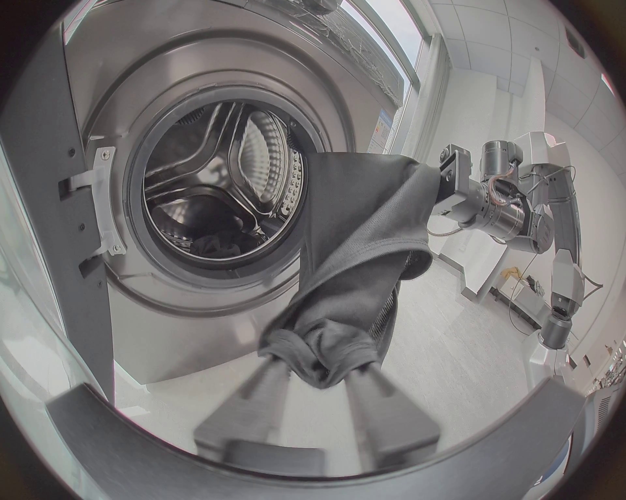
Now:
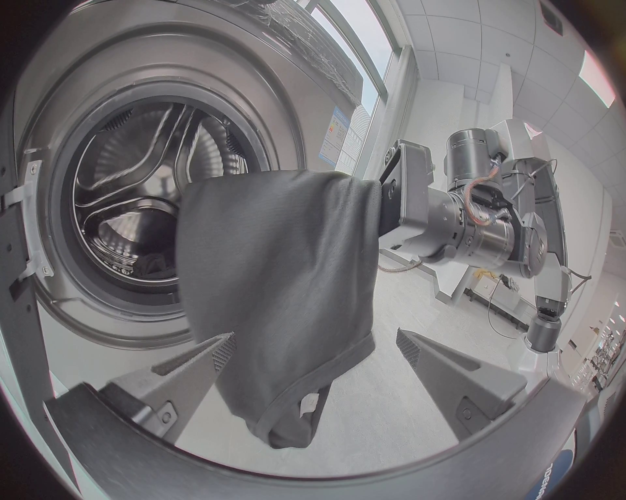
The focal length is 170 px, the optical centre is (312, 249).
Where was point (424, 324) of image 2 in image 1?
[448, 317]
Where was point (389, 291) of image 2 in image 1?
[416, 283]
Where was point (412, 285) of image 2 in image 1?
[439, 278]
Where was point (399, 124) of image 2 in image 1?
[432, 113]
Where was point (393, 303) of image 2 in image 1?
[420, 294]
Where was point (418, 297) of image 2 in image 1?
[444, 291]
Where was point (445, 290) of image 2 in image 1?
[472, 287]
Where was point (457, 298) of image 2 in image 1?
[482, 296]
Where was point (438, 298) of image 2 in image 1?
[463, 295]
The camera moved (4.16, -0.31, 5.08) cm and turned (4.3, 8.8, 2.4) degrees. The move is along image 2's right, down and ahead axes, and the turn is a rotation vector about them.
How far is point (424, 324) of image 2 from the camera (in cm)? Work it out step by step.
In image 1: (448, 317)
Lens distortion: too large to triangulate
Depth ≈ 96.6 cm
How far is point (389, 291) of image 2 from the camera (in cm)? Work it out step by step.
In image 1: (416, 283)
Lens distortion: too large to triangulate
Depth ≈ 127.8 cm
